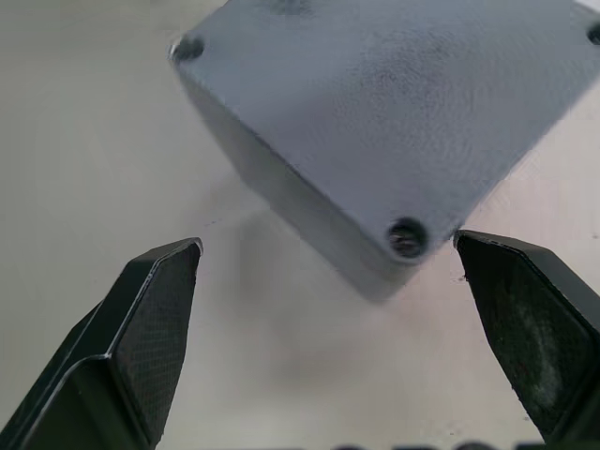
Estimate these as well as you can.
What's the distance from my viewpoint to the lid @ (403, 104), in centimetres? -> It's about 8.4 centimeters away.
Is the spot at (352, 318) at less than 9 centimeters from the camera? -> No
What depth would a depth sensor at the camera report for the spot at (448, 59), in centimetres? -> That's 8.6 centimeters.
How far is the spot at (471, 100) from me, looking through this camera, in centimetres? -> It's about 8.3 centimeters away.
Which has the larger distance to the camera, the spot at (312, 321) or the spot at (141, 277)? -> The spot at (312, 321) is farther.
